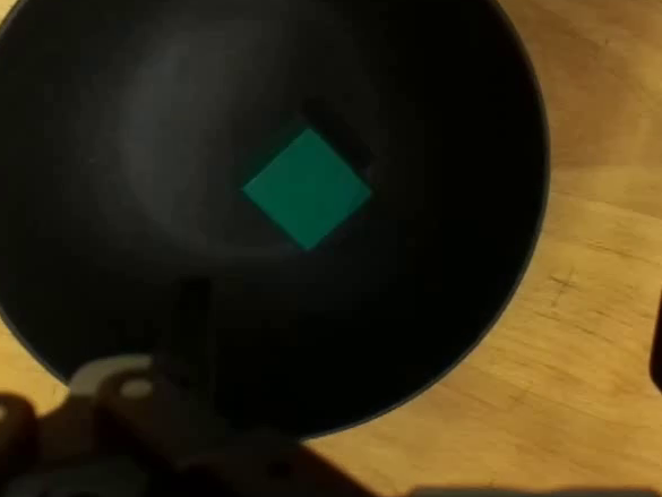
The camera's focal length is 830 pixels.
[request] Along the viewing direction, how far away is the point at (616, 309)? Roughly is fine.
[reply] 345 millimeters
[request] Depth estimate for the point at (645, 60), please. Roughly is fine.
[reply] 307 millimeters
[request] How far apart are the point at (369, 31) and the point at (553, 117) in real space, point to point? Roughly is fine.
[reply] 82 millimeters
[request] Give the depth of the point at (369, 31) relative to the camera. Roughly is fine.
[reply] 276 millimeters
[request] From where this photo was taken, how far away is the point at (0, 382)? Roughly is fine.
[reply] 327 millimeters
[request] Camera distance of the point at (553, 117)? Roughly is fine.
[reply] 311 millimeters
